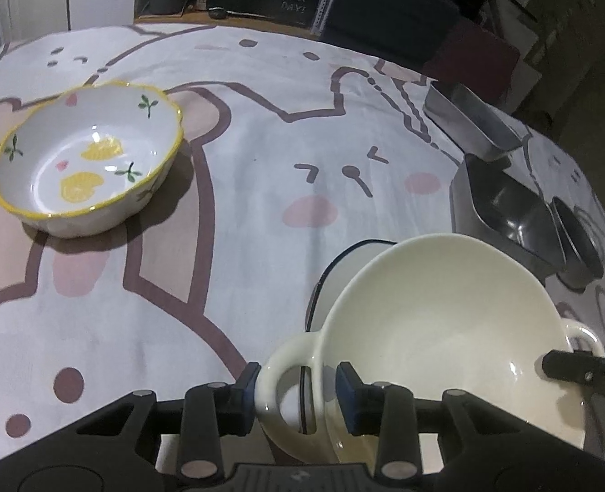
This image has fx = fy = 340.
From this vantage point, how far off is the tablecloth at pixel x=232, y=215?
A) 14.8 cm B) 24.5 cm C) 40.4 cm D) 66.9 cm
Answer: B
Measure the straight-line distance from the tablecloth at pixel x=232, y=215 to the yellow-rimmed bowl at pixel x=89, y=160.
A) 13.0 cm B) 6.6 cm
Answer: A
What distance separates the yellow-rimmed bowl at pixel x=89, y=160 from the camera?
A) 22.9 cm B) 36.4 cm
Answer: A
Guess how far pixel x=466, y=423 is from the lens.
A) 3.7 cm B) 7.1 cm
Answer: B
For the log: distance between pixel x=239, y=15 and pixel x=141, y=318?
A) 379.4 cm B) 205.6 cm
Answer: B
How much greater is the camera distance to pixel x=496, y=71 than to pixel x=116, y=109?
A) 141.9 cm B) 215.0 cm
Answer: A
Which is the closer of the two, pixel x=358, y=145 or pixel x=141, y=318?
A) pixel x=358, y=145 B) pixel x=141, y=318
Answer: B
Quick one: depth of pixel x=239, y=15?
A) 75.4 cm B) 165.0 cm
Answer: B
